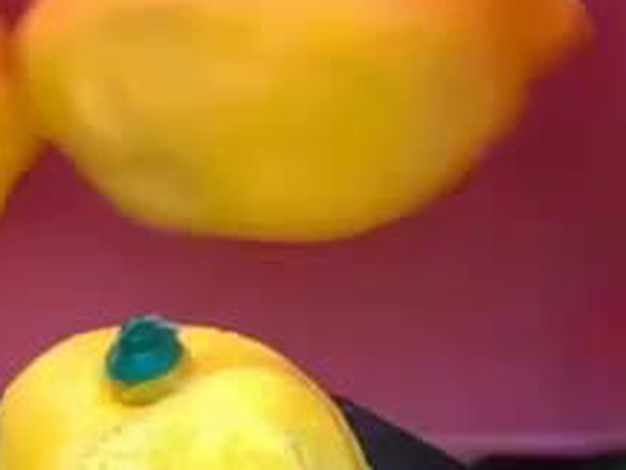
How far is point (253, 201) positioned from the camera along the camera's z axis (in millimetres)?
120

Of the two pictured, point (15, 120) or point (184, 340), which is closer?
point (184, 340)

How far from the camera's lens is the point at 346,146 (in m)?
0.115

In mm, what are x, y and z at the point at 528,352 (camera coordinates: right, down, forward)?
(37, 21, 180)

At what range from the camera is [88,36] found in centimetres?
11.5

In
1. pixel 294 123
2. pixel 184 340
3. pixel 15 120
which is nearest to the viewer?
pixel 184 340

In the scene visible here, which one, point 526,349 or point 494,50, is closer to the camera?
point 494,50

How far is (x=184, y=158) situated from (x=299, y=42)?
2.1 centimetres

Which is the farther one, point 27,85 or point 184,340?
point 27,85

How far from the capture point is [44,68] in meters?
0.120

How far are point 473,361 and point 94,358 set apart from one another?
11.3cm

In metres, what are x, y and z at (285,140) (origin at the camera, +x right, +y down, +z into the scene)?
(-0.004, -0.011, 0.115)

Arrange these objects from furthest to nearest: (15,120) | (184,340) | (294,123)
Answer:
(15,120) > (294,123) > (184,340)

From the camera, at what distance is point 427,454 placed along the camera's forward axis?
9.1 centimetres

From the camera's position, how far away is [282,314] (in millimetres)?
181

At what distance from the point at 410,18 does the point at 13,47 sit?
60 mm

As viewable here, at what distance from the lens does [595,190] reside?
165mm

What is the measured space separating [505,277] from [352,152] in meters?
0.067

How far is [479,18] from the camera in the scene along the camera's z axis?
4.49 inches

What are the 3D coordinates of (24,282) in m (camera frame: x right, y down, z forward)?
(-0.058, 0.010, 0.183)

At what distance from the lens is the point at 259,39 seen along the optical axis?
0.110 meters

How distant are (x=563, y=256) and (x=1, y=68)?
99 mm
